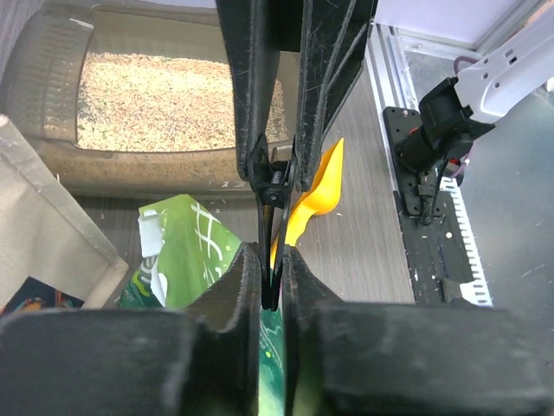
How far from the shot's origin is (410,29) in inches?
27.12

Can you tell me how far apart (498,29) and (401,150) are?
0.400 meters

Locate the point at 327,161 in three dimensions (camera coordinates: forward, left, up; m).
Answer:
(0.437, -0.064, 0.062)

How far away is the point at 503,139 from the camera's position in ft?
2.106

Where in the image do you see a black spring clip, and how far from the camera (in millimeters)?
(275, 178), 144 millimeters

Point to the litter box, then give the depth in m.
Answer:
(48,82), 0.361 m

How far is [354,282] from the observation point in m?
0.449

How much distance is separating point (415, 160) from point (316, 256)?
217 millimetres

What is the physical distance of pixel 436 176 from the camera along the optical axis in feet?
1.797

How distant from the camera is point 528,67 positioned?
351 millimetres

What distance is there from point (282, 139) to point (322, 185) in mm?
114

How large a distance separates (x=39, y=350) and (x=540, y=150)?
0.835 metres

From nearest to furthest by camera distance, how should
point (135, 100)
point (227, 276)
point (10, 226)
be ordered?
point (227, 276) < point (10, 226) < point (135, 100)

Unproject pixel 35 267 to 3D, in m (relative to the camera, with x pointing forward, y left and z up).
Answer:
(0.223, 0.161, -0.038)

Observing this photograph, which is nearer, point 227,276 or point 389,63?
point 227,276

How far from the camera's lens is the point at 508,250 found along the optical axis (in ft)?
1.765

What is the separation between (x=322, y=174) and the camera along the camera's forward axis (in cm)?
43.1

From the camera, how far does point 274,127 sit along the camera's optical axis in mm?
504

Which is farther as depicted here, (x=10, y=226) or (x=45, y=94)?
(x=45, y=94)
